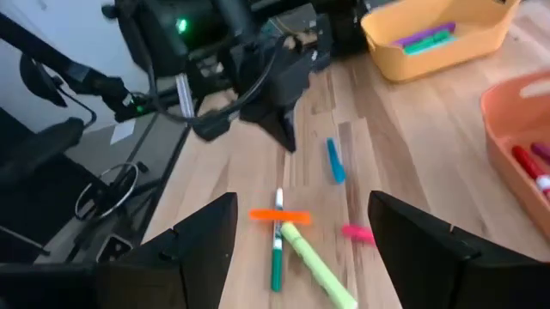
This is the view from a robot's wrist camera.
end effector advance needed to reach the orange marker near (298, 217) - 205 millimeters
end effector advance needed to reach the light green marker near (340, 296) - 102 millimeters
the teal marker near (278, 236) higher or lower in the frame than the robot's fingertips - lower
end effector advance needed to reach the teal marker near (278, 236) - 185 millimeters
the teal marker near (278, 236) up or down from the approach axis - down
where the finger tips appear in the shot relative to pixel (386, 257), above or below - above
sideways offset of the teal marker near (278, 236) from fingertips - left by 14 millimeters
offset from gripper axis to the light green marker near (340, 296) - right by 46 millimeters and down by 161 millimeters
